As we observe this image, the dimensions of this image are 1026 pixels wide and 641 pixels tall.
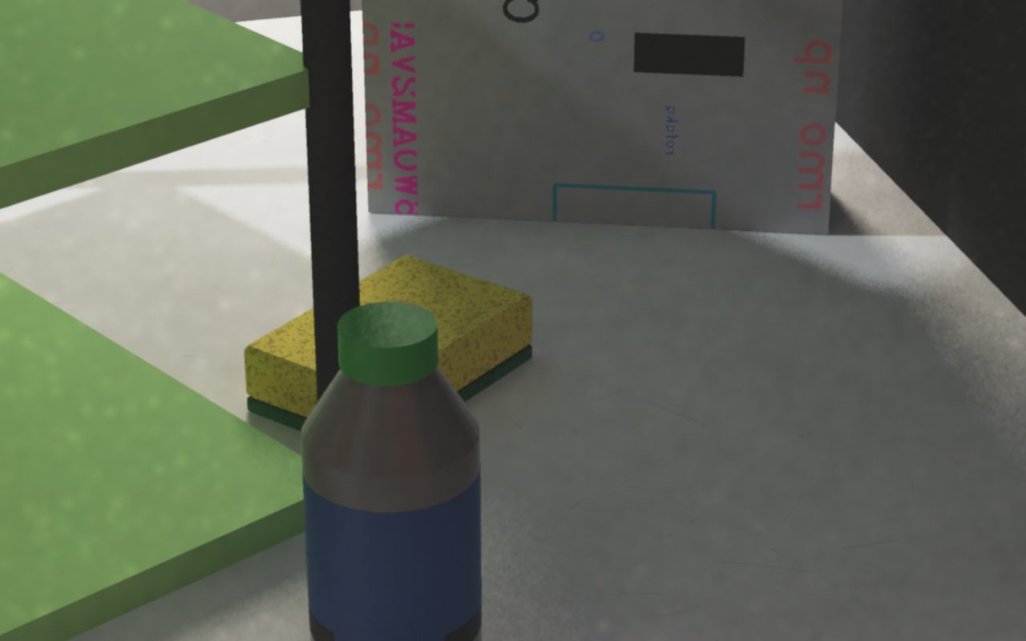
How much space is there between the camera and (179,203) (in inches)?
43.95

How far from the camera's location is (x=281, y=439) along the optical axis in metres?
0.931

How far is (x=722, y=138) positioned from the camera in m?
1.071

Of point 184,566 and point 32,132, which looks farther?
point 184,566

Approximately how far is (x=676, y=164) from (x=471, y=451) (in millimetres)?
349

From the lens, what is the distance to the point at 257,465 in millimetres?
889

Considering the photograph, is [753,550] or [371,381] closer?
[371,381]

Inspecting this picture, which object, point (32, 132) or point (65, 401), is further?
point (65, 401)

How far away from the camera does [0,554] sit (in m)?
0.837

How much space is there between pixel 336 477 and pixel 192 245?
35.0 centimetres

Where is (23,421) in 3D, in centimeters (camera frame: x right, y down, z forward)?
(-17.9, 3.7, 91.6)

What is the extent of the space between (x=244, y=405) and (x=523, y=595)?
16.8 centimetres

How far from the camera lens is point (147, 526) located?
2.799ft

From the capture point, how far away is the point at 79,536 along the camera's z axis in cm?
84.7

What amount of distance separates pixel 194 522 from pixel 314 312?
0.084 meters

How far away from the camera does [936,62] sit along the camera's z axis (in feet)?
3.524

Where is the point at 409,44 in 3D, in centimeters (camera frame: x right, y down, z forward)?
(-4.4, -11.8, 106.8)
